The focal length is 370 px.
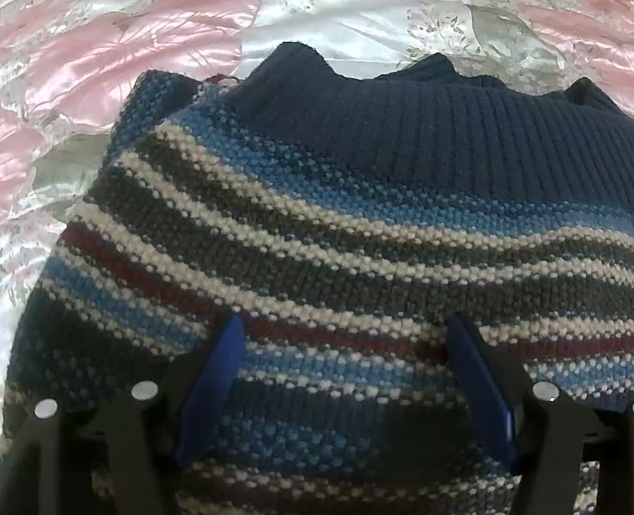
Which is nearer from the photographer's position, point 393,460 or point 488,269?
point 393,460

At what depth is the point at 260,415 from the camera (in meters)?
0.106

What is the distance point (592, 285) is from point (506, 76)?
6.89 inches

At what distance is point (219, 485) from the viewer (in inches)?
3.76

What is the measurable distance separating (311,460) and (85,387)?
0.074m

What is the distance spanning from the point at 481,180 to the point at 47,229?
0.210 meters

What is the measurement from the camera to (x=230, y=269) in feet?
0.427

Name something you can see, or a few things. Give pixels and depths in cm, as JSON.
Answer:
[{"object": "knitted sweater", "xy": [404, 255], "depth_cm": 13.6}]

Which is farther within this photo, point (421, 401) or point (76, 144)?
point (76, 144)

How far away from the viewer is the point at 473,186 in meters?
0.147

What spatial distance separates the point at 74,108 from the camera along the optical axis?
0.185 m

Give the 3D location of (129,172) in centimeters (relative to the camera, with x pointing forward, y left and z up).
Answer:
(12.5, 7.3, 3.1)

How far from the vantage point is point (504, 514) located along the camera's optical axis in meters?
0.094

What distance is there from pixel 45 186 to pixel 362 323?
0.590ft

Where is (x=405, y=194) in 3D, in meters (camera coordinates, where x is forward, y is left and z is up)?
(0.148, -0.036, 0.026)

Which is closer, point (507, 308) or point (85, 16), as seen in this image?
point (507, 308)

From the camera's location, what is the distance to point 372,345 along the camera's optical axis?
118mm

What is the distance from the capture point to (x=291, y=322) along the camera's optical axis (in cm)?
12.3
